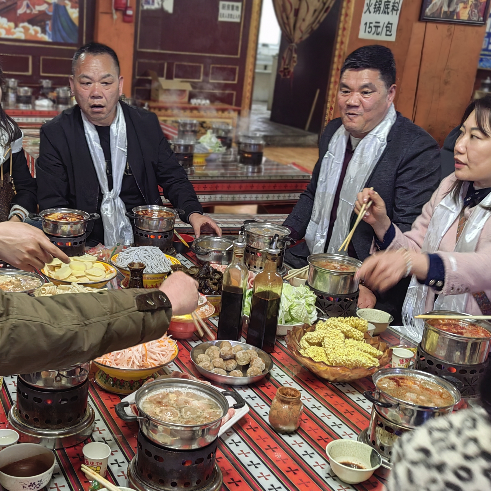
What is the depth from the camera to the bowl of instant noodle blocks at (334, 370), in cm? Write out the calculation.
Edges: (285, 340), (390, 358)
Real size across the line of sight ≈ 36.5 cm
Size in pixels = √((390 − 285)² + (358 − 340)²) = 107 px
Focal length ≈ 600 px
Distance from the camera = focal length × real size / size in pixels = 600 × 36.5 / 107 = 204.7 cm
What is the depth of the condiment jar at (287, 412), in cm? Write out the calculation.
Edges: (285, 386), (285, 432)
Real size across the line of sight ≈ 13.5 cm
Size in pixels = 432 − 386 = 46 px
Distance from the camera = focal length × real size / size in pixels = 600 × 13.5 / 46 = 176.1 cm
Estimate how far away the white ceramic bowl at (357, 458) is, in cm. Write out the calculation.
Edges: (329, 461), (381, 461)
Real size across the line of sight ≈ 14.3 cm
Size in pixels = 381 − 329 = 52 px
Distance from the camera = focal length × real size / size in pixels = 600 × 14.3 / 52 = 165.0 cm
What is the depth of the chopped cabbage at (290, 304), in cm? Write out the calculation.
Edges: (244, 302), (315, 302)
Real size across the line of sight ≈ 27.5 cm
Size in pixels = 315 − 244 = 71 px
Distance from the camera = focal length × real size / size in pixels = 600 × 27.5 / 71 = 232.4 cm
